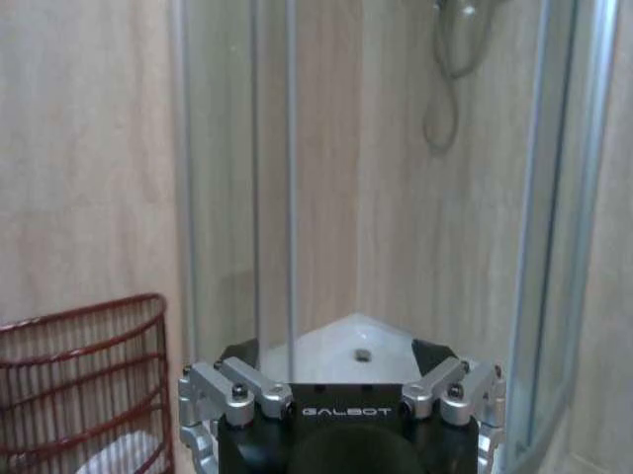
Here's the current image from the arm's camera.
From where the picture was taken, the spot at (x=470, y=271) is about 116.9 cm away.
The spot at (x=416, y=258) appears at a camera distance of 131.8 cm.
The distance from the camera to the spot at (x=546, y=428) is 86.4 cm.
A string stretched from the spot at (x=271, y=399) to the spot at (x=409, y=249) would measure 128.4 cm.
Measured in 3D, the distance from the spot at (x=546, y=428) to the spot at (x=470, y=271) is 43.4 cm.
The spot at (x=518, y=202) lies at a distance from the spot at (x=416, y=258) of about 41.1 cm.
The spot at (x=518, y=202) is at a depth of 100.9 cm.
